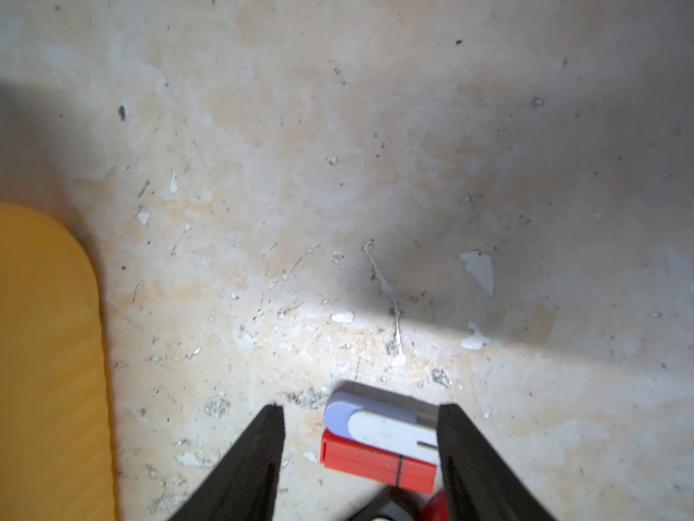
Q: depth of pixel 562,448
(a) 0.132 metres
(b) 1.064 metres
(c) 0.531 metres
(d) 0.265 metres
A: a
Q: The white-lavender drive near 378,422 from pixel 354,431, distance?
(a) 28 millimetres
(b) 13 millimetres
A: b
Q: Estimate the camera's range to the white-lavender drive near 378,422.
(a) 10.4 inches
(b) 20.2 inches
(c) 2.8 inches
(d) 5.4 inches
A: d
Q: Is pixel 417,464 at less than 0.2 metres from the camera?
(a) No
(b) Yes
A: b
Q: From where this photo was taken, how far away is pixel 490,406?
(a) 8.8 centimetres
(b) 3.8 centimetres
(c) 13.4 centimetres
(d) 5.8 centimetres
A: c
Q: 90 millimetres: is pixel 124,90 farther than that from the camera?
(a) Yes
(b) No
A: a
